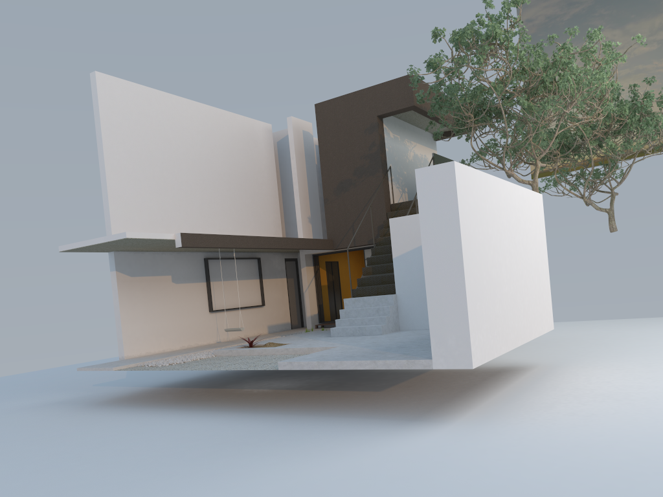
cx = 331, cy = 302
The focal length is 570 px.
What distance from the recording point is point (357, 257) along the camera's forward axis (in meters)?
17.9

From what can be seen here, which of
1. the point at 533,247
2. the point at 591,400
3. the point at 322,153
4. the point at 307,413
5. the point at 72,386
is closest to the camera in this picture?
the point at 591,400

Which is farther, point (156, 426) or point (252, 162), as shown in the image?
point (252, 162)

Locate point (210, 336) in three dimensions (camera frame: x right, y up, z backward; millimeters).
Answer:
(-2861, -798, -13545)

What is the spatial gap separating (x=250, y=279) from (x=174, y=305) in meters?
2.66

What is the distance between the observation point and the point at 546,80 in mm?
11362

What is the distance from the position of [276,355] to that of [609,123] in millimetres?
11920

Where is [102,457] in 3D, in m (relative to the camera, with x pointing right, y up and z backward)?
(-2.65, -1.80, -6.62)

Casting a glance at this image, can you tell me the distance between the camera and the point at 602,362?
9917mm

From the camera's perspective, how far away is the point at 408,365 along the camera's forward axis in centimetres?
691

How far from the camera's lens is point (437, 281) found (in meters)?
6.64

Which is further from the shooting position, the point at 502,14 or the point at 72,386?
the point at 72,386

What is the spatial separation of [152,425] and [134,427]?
256 mm

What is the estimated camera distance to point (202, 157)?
13.7 m

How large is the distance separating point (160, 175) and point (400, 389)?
23.9 feet

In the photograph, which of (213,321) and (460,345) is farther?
(213,321)

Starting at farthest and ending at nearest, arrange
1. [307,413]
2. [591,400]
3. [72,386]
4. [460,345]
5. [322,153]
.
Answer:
[322,153] > [72,386] > [307,413] > [591,400] > [460,345]

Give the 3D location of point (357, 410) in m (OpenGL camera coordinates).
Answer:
(0.35, -1.49, -7.87)

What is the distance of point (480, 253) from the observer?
22.8ft

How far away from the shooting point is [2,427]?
9.14 meters

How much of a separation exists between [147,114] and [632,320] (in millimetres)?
14223

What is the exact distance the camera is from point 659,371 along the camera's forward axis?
8627 millimetres

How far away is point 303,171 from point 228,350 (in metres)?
6.88
